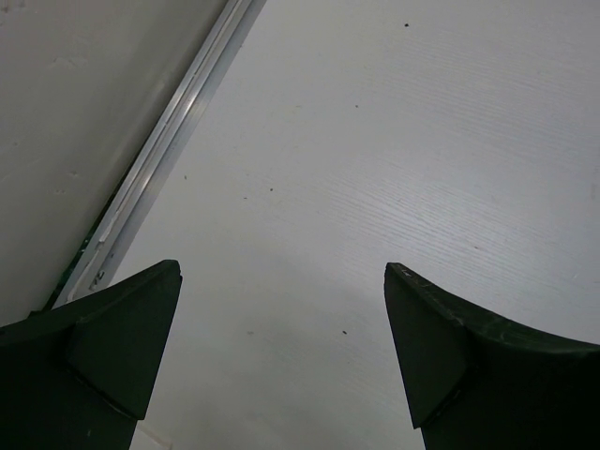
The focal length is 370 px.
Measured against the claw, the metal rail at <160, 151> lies left.
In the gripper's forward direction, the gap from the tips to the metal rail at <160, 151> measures twenty-six centimetres.
